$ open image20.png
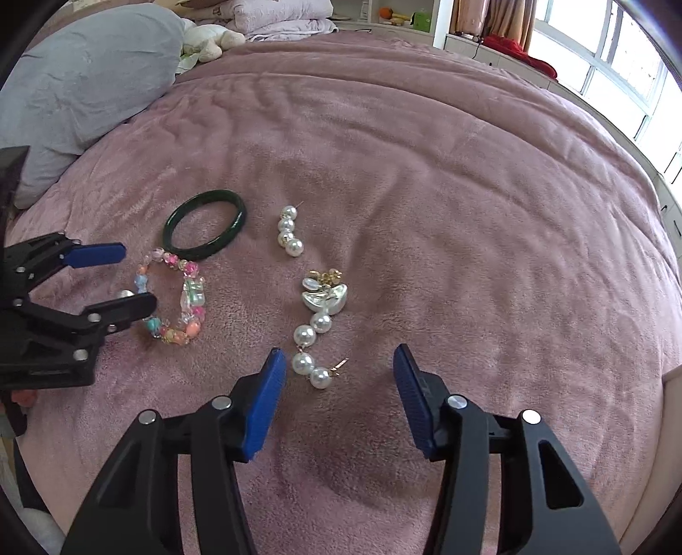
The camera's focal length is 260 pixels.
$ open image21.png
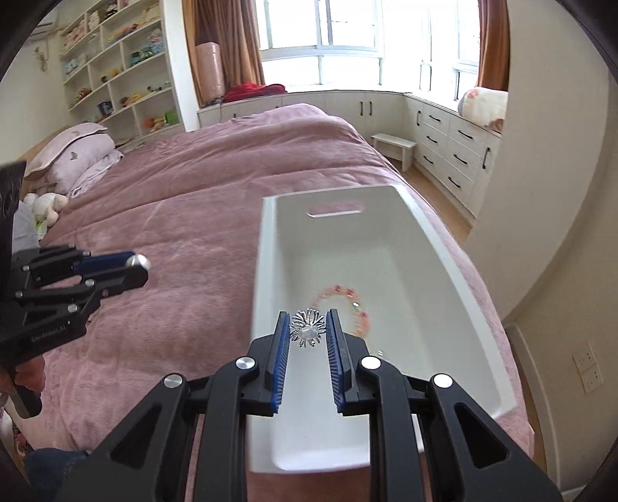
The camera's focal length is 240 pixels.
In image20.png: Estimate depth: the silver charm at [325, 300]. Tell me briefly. Estimated at 14.6 centimetres.
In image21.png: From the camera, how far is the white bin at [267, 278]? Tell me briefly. Maybe 20.2 centimetres.
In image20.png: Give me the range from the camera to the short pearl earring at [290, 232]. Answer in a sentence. It's about 17.3 centimetres away.
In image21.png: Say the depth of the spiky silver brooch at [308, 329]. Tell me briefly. Estimated at 12.3 centimetres.
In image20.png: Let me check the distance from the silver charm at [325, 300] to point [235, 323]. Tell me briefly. roughly 5.5 centimetres
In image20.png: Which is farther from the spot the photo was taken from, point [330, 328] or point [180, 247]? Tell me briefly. Point [180, 247], I'd say.
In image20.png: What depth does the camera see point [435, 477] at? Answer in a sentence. Point [435, 477] sits about 10.1 centimetres away.
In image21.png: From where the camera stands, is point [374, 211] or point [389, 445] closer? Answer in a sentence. Point [389, 445] sits closer.
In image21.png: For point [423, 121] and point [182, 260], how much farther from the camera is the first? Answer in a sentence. My estimate is 107.0 centimetres.
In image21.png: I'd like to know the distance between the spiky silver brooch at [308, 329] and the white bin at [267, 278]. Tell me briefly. Somewhere around 8.9 centimetres.
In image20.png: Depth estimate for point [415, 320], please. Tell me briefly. Somewhere near 14.2 centimetres.
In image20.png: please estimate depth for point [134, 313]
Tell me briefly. Around 12.5 centimetres.
